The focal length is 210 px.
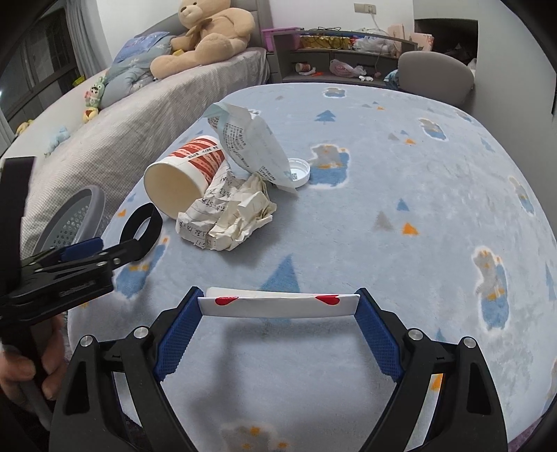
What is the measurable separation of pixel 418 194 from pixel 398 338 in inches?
7.13

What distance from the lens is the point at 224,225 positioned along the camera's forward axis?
0.542 ft

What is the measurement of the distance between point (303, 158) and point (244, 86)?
1040 mm

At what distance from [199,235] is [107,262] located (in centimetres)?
8.1

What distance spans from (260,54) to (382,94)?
3.771ft

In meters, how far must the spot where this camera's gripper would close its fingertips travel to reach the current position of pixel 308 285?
0.030

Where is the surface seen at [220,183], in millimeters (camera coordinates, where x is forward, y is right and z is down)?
(166, -47, -40)

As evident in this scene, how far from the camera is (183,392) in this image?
0.110 meters

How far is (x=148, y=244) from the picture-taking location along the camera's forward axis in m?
0.188

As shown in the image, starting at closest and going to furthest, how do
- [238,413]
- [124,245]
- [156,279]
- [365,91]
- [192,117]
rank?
[238,413]
[124,245]
[156,279]
[365,91]
[192,117]

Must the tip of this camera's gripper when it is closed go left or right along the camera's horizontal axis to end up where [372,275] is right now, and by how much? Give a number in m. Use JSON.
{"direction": "right", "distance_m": 0.069}

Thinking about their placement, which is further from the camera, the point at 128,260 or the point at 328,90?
the point at 328,90

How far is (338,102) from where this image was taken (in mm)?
353

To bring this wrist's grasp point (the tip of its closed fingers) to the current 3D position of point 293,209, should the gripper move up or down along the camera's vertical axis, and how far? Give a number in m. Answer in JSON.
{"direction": "up", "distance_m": 0.058}

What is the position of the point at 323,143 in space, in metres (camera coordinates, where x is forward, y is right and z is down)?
(0.260, 0.059, -0.117)

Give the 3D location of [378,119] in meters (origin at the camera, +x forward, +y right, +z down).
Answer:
(0.298, 0.170, -0.193)

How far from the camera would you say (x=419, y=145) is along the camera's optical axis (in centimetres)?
24.3

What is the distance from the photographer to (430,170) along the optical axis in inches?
8.24

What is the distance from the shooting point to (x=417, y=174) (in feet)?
0.681

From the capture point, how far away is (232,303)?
0.339 ft

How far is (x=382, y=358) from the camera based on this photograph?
6.7 cm

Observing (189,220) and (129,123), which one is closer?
(189,220)

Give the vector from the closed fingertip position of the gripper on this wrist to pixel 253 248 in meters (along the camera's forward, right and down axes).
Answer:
(0.048, -0.022, -0.024)

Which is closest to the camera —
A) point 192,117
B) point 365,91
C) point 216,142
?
point 216,142

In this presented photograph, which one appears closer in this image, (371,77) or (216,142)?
(216,142)

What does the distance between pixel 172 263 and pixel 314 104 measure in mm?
364

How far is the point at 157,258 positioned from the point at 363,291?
0.595 feet
